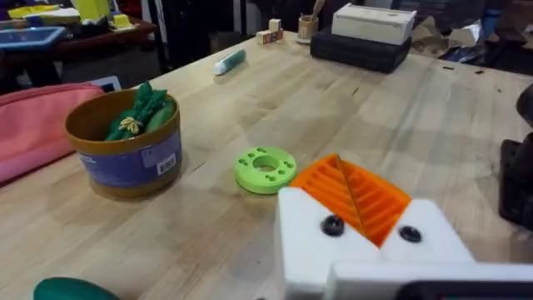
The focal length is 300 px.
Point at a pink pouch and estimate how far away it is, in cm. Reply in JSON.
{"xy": [36, 108], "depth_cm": 44.6}
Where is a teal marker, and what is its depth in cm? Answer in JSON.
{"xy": [231, 61], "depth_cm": 76.7}
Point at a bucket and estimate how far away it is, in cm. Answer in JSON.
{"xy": [132, 165], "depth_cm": 35.8}
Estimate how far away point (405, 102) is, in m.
0.63
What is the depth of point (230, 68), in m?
0.77
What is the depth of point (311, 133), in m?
0.53
